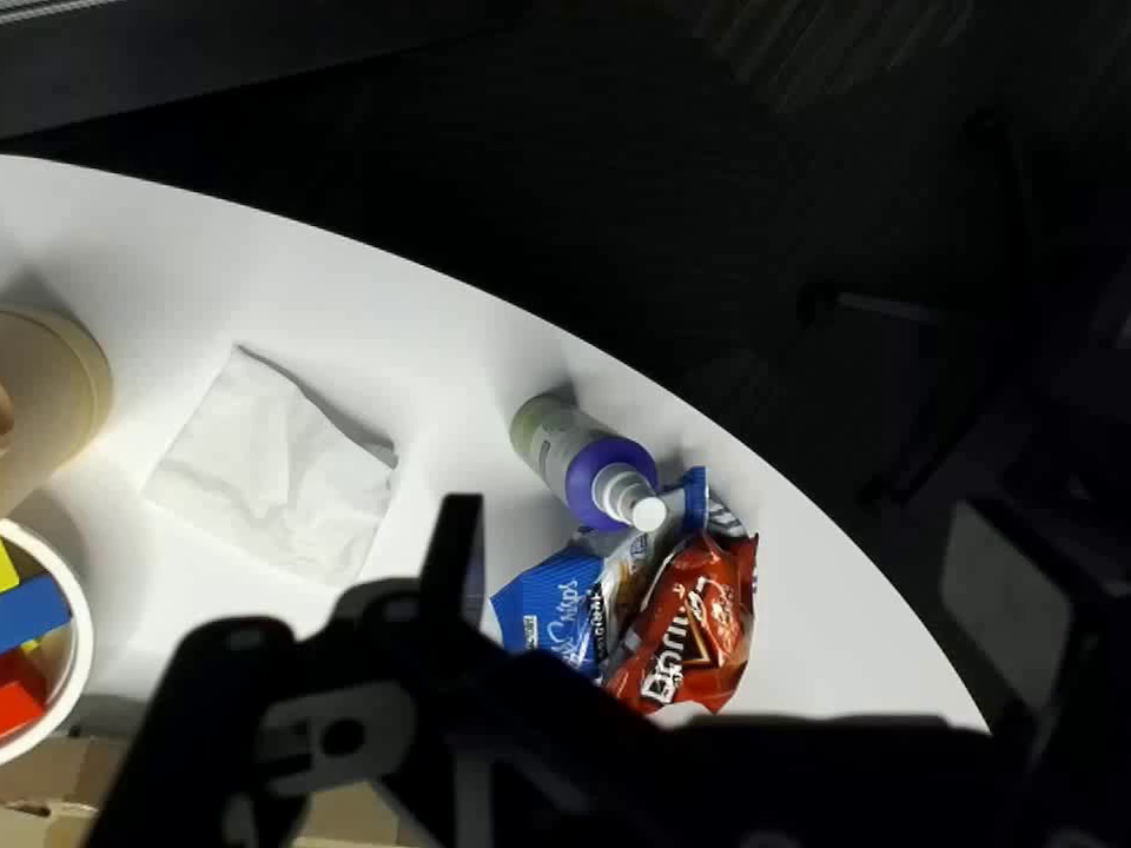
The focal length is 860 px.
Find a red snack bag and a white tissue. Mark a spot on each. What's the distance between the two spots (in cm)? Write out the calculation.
Red snack bag: at (690, 631), depth: about 55.1 cm
White tissue: at (266, 478), depth: about 52.8 cm
Offset in the image plane: about 28.1 cm
Depth offset = 55.1 - 52.8 = 2.3 cm
Distance = sqrt(offset in the image plane^2 + depth offset^2) = sqrt(28.1^2 + 2.3^2) = 28.2 cm
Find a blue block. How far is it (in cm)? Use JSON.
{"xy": [20, 614], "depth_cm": 45.5}
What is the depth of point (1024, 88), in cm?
152.1
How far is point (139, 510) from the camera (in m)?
0.522
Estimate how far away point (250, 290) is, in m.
0.516
